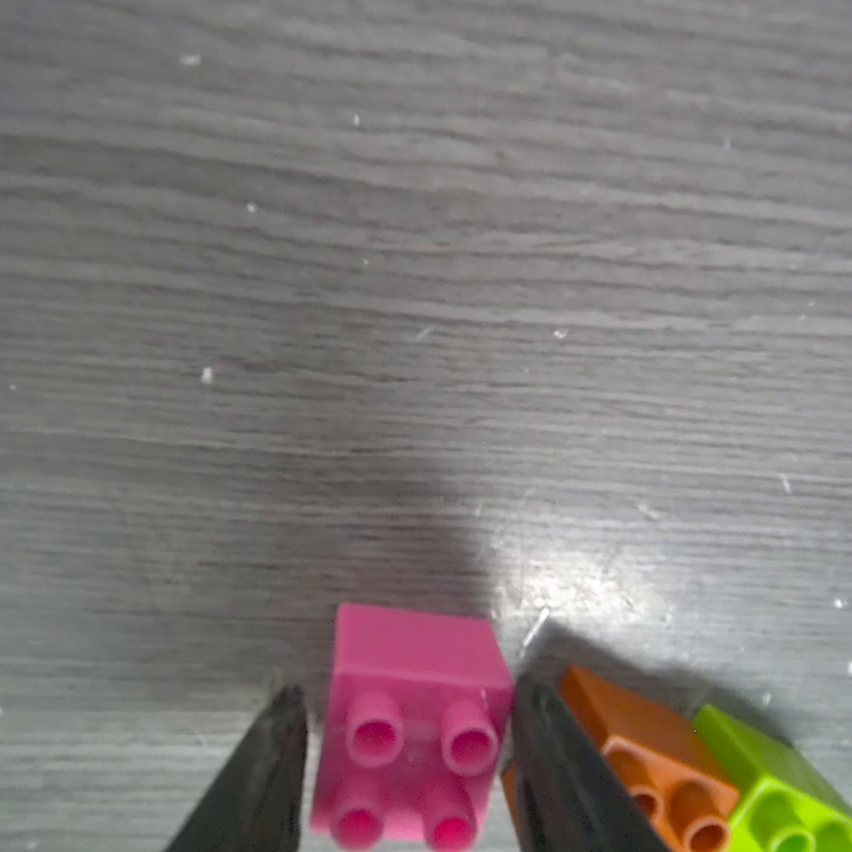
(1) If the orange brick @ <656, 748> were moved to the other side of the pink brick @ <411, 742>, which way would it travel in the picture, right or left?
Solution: Left
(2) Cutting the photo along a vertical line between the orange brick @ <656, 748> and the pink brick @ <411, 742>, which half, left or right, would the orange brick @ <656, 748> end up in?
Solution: Right
